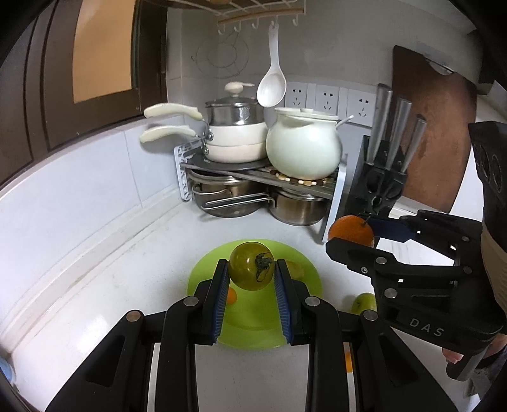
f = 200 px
the fruit grasp width: 3 cm
nearest pick (the white table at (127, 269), the black knife block): the black knife block
nearer to lens (the fruit / the cream-white pot): the fruit
